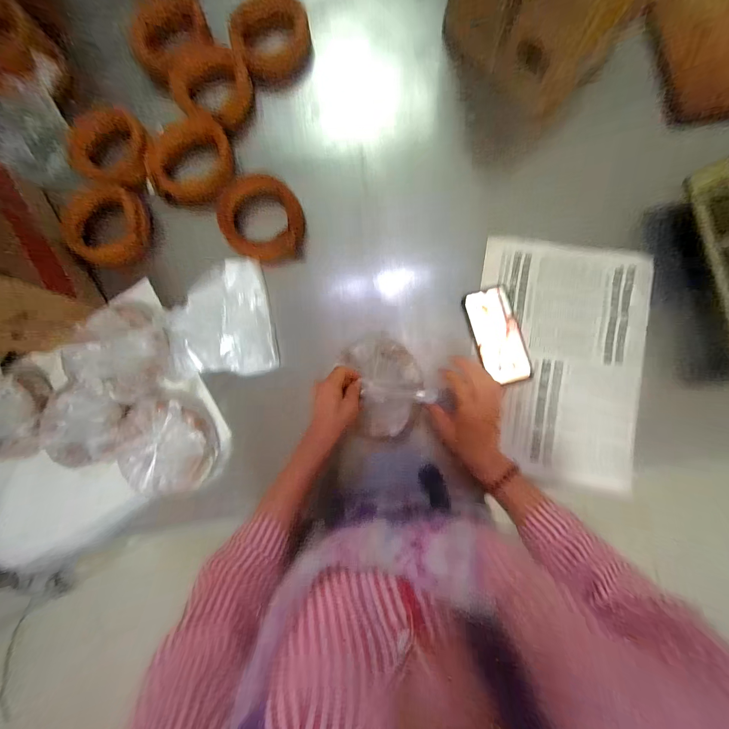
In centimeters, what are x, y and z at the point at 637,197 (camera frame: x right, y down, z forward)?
(58.7, -35.9, 66.1)

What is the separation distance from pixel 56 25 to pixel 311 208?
23.01 inches

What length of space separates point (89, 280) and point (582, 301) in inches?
37.41

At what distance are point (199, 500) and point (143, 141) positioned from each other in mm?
689

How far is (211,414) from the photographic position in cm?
54.7

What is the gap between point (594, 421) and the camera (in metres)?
0.505

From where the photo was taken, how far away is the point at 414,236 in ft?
2.129

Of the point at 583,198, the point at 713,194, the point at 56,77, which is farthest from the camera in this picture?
the point at 583,198

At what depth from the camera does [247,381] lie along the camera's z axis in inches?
23.10

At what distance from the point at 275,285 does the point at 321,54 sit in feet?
1.619

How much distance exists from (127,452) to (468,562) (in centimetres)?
55.6

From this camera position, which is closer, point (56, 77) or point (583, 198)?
point (56, 77)

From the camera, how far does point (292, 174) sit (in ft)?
1.872

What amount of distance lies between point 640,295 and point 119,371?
34.26 inches

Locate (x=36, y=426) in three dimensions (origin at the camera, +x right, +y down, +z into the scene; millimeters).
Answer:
(-594, 113, 558)

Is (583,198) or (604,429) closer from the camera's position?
(604,429)

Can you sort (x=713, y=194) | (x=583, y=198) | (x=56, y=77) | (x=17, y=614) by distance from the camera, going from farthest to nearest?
(x=17, y=614)
(x=583, y=198)
(x=56, y=77)
(x=713, y=194)

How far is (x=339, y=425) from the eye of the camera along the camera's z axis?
414 mm

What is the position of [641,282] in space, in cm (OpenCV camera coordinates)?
(46.4, -13.7, 51.6)

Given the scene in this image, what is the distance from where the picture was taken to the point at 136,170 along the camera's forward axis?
0.587 metres

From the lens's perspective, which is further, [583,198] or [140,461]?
[583,198]

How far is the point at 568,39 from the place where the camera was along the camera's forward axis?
0.459 meters

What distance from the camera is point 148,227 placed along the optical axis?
0.615 metres
